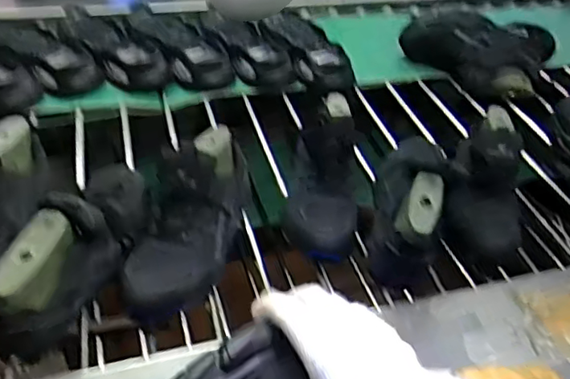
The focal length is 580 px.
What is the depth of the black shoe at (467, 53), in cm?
113.5
